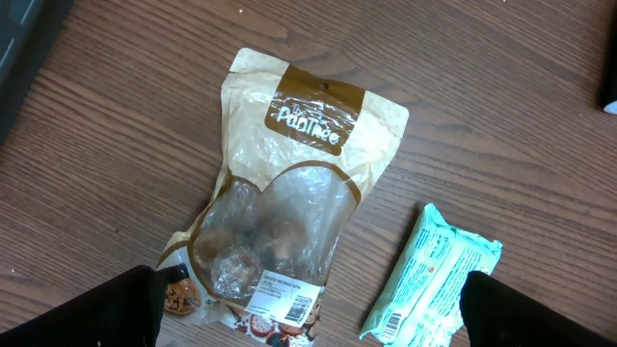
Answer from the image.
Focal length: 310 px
Can you see whether the point at (321, 28) or the point at (233, 222) is farther from the camera?
the point at (321, 28)

What is the distance between the point at (97, 44) and the point at (392, 30), measured point to point? In centimeters, please. A rough figure will do. Spell it out.
twenty-five centimetres

dist the point at (233, 222) to the point at (18, 235)? In centimeters, please. A rough figure will do. Spell it out.
eighteen centimetres

Depth reading at the point at (97, 44)? In centimeters, please. A rough figure will do. Spell it out.
twenty-six centimetres

Estimate the distance from the camera to the point at (18, 235). In centimeters, please. A rough figure will do. Spell it out.
twenty-six centimetres

The point at (392, 30) is how far from the camera? In centimeters, please. A rough figure will do. Spell it out.
twenty-eight centimetres

Give an estimate of the distance between the point at (321, 28) and the point at (447, 200). In centimeters, please. A rough figure will do. Spell it out.
nineteen centimetres

What's the distance from my viewpoint to the point at (380, 72)? In centimeters, please. A rough figure will do. Spell it out.
twenty-eight centimetres

